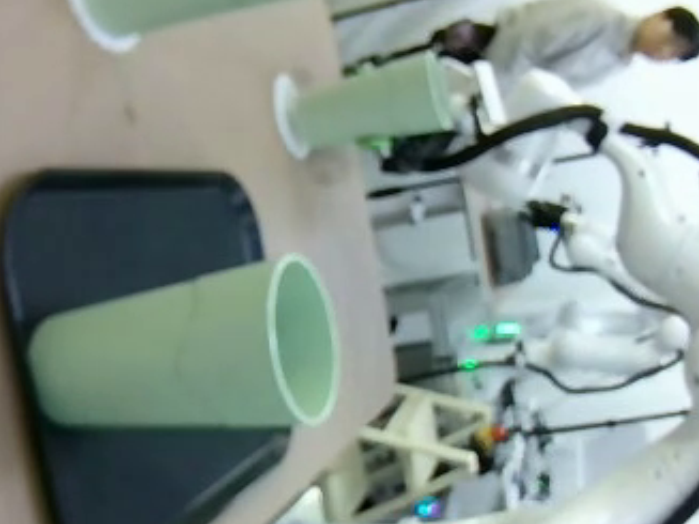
Between the black tray and the cup near 221,349, the one that lies farther from the camera is the black tray.
The true width of the cup near 221,349 is 71 millimeters.
The vector from the black tray near 88,238 to the cup near 221,349 has a length of 177 millimeters.
